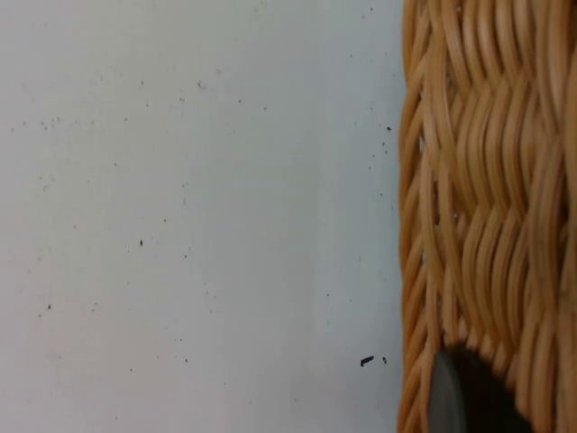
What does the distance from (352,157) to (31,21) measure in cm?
13.6

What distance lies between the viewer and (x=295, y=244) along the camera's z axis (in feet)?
0.772

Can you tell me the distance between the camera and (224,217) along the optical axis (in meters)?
0.216

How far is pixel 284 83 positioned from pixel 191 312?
9.9 cm

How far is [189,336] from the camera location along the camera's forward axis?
0.697 ft

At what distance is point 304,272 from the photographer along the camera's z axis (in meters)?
0.239

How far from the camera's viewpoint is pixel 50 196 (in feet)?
0.595

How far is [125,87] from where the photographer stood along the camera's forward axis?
0.192 meters

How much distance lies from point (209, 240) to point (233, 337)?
0.135 ft

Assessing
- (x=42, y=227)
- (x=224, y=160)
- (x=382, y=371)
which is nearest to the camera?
(x=42, y=227)

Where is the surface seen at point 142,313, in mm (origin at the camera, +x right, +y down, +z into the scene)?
(-54, 32, 201)

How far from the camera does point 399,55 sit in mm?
260

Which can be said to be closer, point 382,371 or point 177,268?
point 177,268

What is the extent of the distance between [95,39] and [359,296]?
0.153 m

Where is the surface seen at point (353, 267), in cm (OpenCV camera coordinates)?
(2.9, 1.9, 25.4)

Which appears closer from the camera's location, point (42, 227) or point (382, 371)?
point (42, 227)

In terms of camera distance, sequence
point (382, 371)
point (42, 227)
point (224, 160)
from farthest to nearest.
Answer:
point (382, 371)
point (224, 160)
point (42, 227)

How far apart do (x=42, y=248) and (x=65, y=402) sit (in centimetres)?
5.3

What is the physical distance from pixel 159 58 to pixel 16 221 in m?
0.074

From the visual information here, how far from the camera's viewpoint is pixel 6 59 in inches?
6.74

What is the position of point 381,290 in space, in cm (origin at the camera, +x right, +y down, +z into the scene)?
(4.3, 3.0, 26.5)

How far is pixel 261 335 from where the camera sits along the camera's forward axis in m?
0.229
